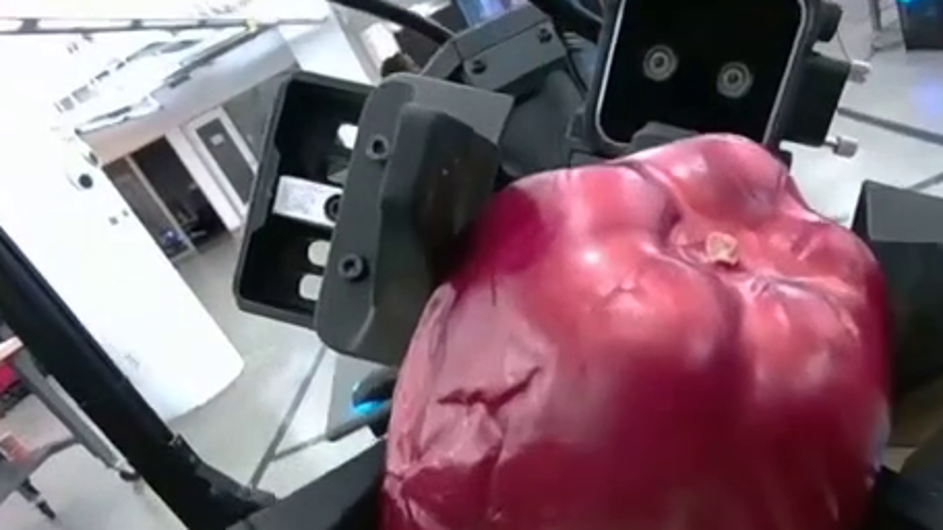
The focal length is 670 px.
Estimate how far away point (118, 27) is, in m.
4.09
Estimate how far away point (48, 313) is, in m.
0.53
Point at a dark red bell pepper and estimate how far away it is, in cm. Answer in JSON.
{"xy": [637, 431], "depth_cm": 6.8}
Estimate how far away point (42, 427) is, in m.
3.99
